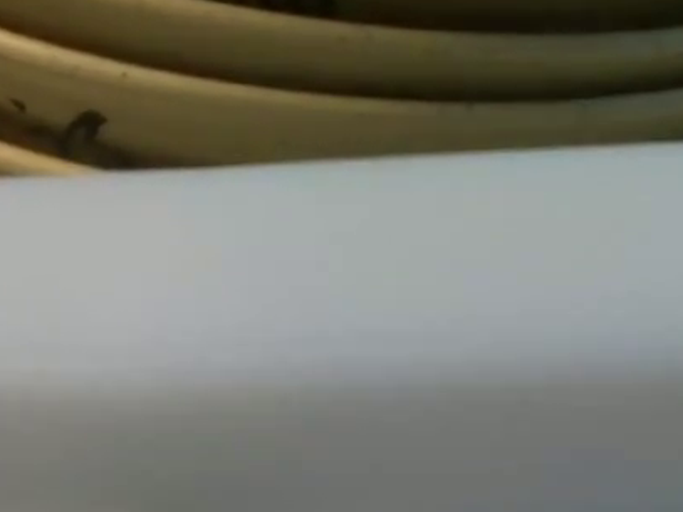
If I'm looking through this camera, how far away is the surface at 621,2?
Roughly 7.3 in
If I'm looking through this camera, how far away is the surface at 130,425?
Roughly 4.7 in
If I'm looking through this camera, how far away is the surface at 140,143?
Roughly 7.6 in
